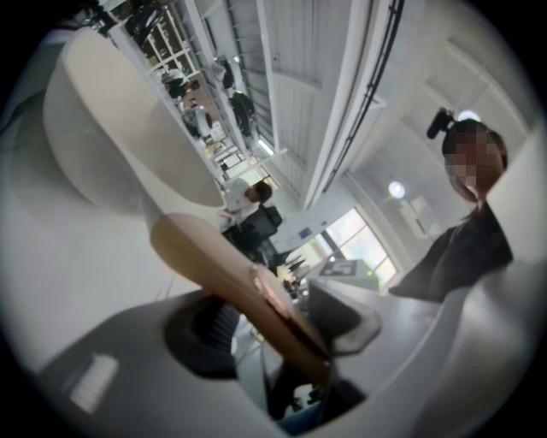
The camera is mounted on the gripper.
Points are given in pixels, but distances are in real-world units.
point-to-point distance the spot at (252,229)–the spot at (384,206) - 512 cm.
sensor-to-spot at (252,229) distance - 172 cm.
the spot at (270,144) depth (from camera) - 160 cm.
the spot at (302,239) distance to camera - 443 cm.
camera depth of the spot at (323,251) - 439 cm.
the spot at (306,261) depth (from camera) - 429 cm.
